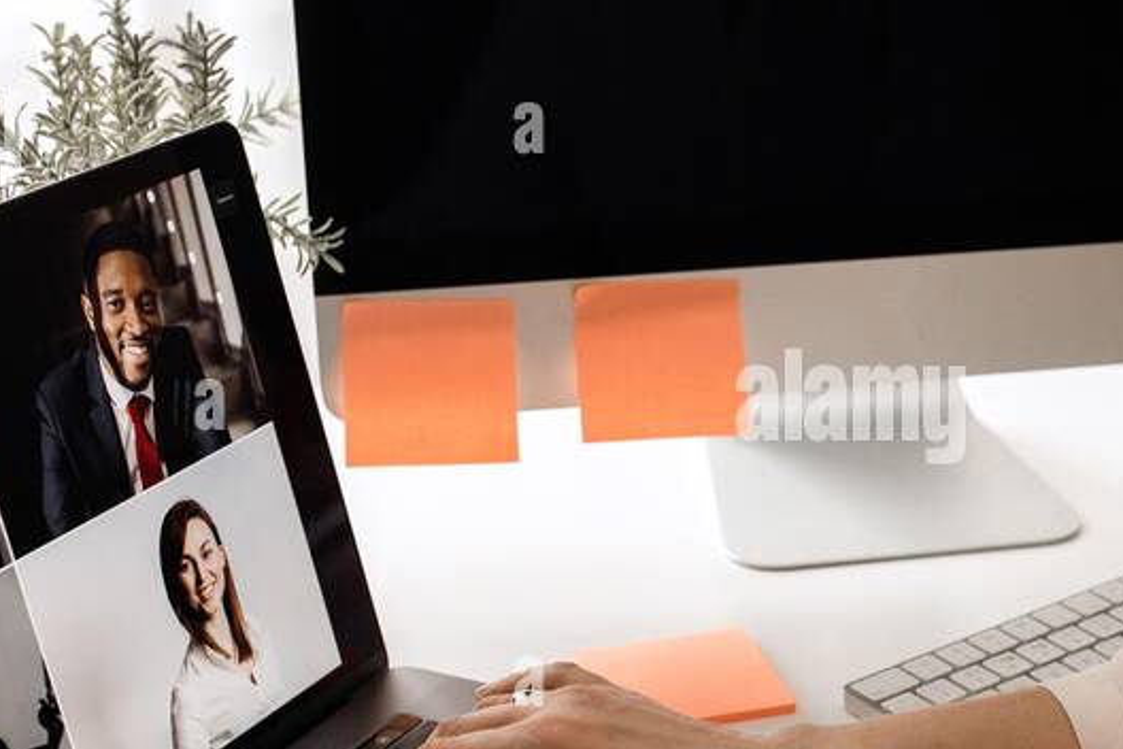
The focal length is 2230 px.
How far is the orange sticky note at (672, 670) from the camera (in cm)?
103.9
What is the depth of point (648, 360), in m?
1.13
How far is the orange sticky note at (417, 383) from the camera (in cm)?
111.2
